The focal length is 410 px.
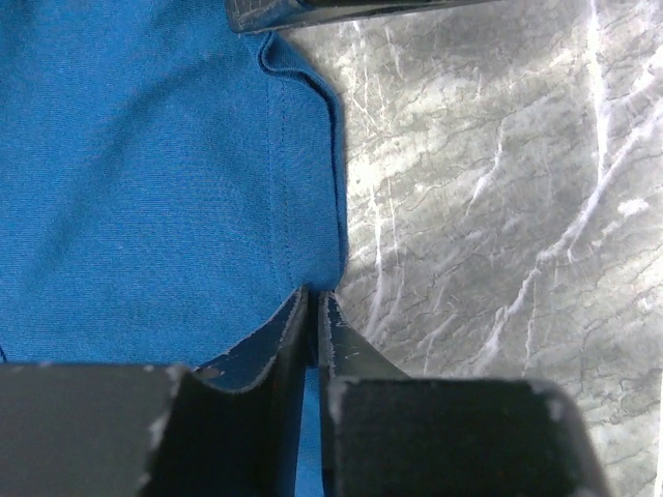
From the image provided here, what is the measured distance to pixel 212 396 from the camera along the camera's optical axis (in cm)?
3.9

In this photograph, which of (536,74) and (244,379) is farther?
(536,74)

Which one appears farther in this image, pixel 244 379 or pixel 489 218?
pixel 489 218

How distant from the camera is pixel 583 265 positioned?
13.9 cm

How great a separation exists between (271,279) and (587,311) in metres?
0.11

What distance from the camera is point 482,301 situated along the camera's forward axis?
0.15 metres

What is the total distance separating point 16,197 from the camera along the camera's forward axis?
0.511 feet

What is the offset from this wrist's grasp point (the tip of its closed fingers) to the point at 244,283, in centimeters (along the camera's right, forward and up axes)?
(-2.6, 0.4, 0.6)

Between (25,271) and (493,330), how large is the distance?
0.18 m

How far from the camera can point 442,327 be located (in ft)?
0.49

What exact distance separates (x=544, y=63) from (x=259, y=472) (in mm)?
145

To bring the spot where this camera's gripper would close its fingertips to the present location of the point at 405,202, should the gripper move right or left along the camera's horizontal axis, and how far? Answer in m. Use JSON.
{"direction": "right", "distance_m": 0.033}

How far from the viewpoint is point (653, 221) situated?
13.4 centimetres

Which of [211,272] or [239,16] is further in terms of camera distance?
[211,272]

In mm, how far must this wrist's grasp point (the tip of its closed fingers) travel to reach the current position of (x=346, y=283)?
14

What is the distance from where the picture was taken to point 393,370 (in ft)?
0.27

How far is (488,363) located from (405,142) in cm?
8.6

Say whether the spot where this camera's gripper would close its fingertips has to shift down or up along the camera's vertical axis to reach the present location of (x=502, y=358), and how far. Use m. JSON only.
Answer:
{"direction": "down", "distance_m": 0.022}

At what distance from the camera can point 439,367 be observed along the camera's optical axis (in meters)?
0.15

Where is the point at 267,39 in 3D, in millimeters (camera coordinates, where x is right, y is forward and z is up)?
(-22, 142, 74)

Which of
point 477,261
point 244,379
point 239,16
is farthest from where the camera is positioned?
point 477,261

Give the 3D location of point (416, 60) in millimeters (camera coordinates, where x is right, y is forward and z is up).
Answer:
(30, 139, 66)

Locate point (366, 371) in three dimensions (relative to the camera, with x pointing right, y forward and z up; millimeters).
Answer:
(7, 79, -23)

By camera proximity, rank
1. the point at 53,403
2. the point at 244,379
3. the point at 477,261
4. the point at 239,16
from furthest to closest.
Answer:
1. the point at 477,261
2. the point at 239,16
3. the point at 244,379
4. the point at 53,403

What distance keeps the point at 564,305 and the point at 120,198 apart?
16.7 cm

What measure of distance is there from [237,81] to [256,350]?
0.10 m

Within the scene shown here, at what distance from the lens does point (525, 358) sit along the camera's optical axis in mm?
146
